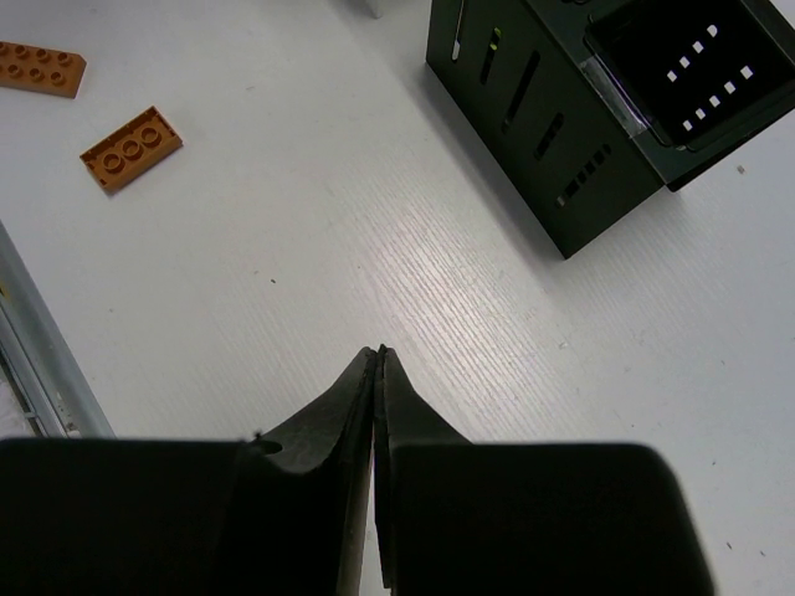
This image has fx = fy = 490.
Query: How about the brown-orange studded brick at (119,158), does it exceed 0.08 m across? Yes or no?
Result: no
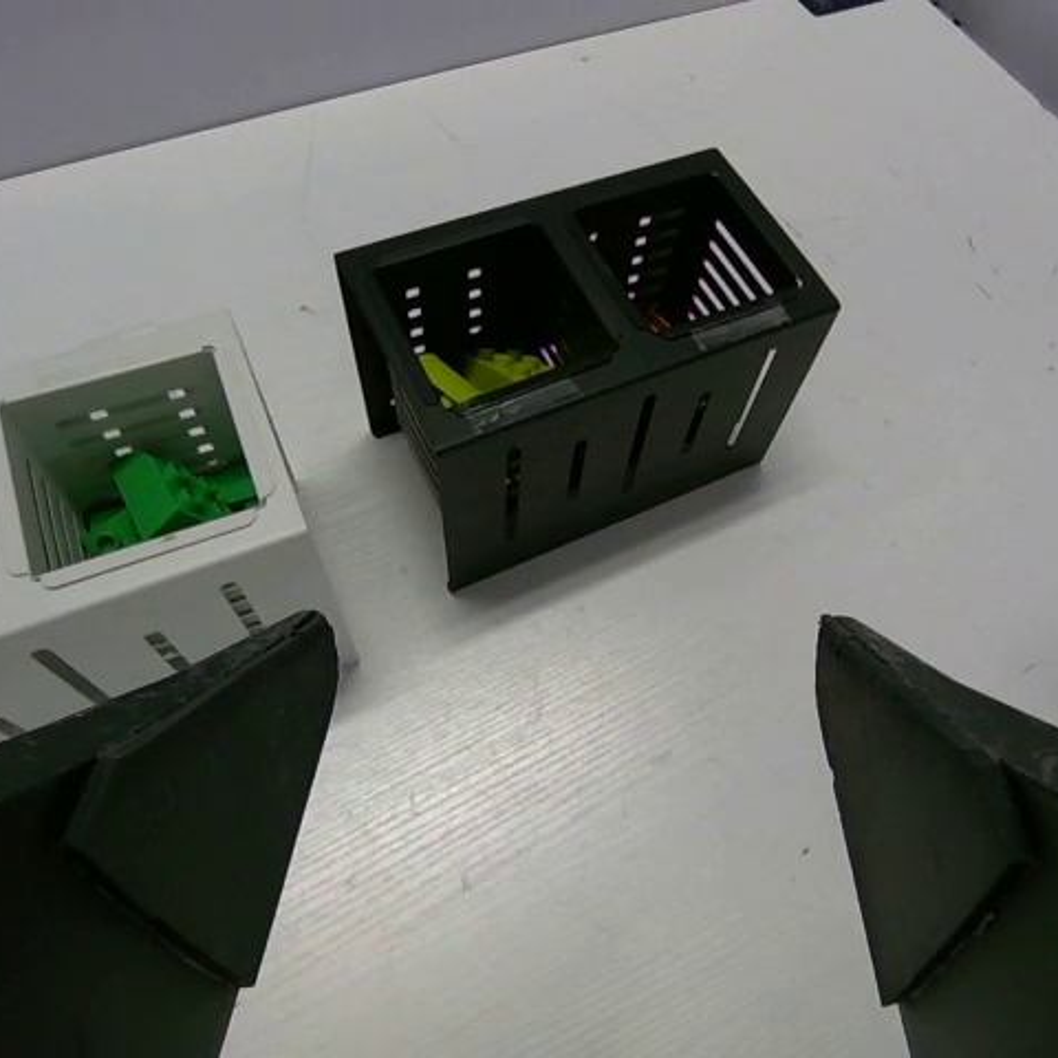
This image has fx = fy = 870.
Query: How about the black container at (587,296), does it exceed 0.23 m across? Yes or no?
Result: no
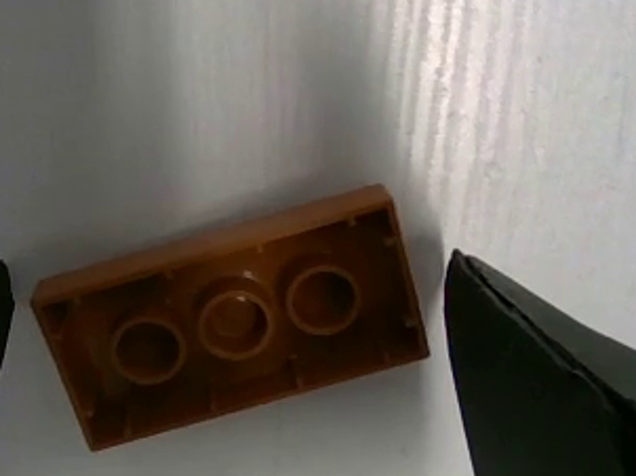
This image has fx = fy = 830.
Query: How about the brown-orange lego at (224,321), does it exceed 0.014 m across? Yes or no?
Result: yes
